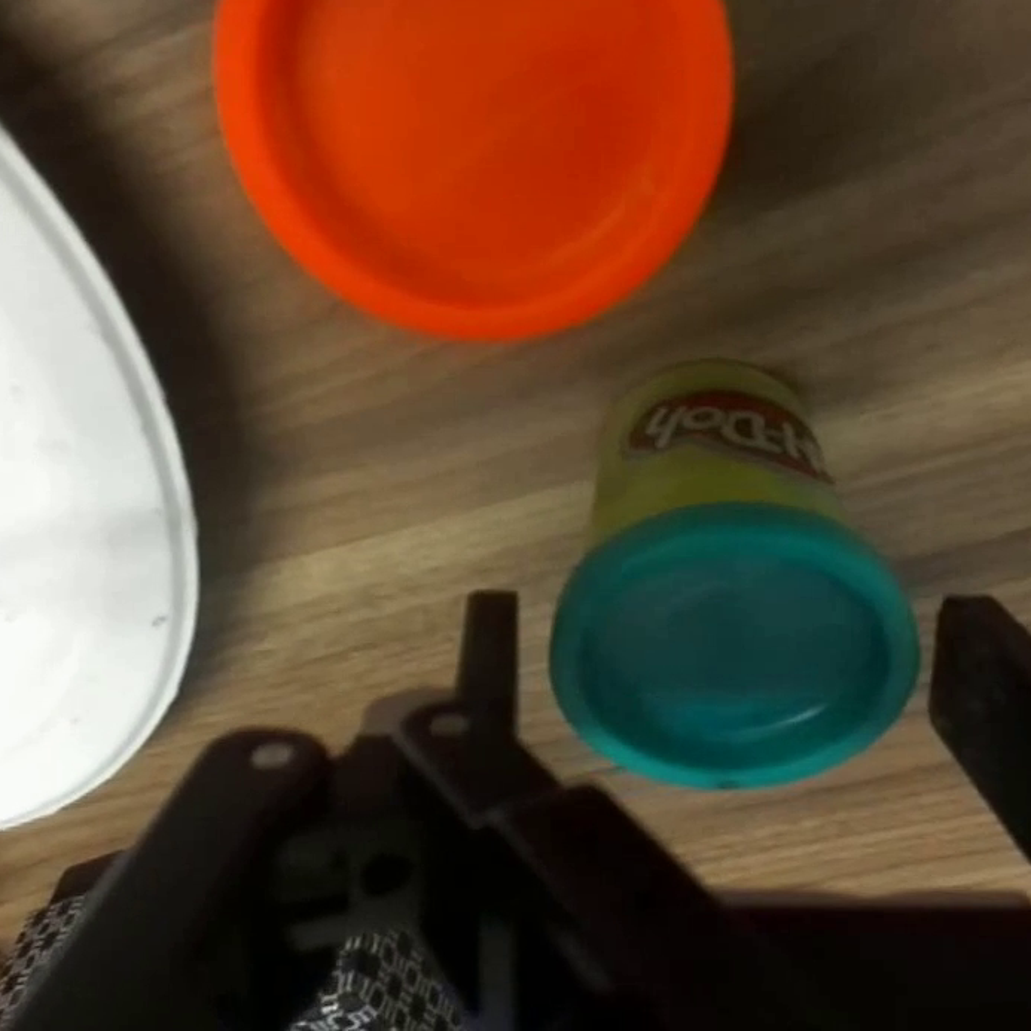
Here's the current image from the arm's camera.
Query: Measure how far the teal-lidded tub at column 734, row 659 and the orange-lidded tub at column 473, row 140 are from each other.
Result: My estimate is 7.5 centimeters.
Query: Tell me if the teal-lidded tub at column 734, row 659 is wider than 3 centimeters. Yes or no?
Result: Yes.
Query: What length does the teal-lidded tub at column 734, row 659 have?
Result: Maybe 6.5 centimeters.
